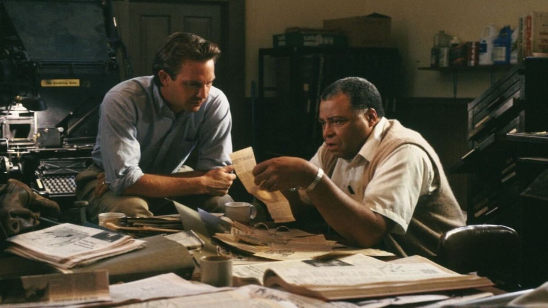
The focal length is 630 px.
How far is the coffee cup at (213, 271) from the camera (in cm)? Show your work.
Edge pixels: (199, 271), (232, 271)
True size ≈ 7.1 cm
Size in the image = 232 - 199 = 33 px
Depth = focal length * true size / size in the image = 630 * 7.1 / 33 = 135.5 cm
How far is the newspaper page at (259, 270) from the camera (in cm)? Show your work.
Edge pixels: (232, 273), (385, 261)
True size ≈ 36.0 cm
Size in the image = sqrt((385 - 232)^2 + (273 - 261)^2) = 153 px
Depth = focal length * true size / size in the image = 630 * 36.0 / 153 = 148.2 cm
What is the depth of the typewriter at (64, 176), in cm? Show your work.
Edge pixels: (38, 165), (88, 165)
True size ≈ 31.3 cm
Size in the image = 88 - 38 = 50 px
Depth = focal length * true size / size in the image = 630 * 31.3 / 50 = 394.4 cm
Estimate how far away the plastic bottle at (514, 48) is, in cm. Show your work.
Edge pixels: (516, 28), (513, 64)
True size ≈ 26.3 cm
Size in the image = sqrt((516 - 513)^2 + (64 - 28)^2) = 36 px
Depth = focal length * true size / size in the image = 630 * 26.3 / 36 = 460.2 cm
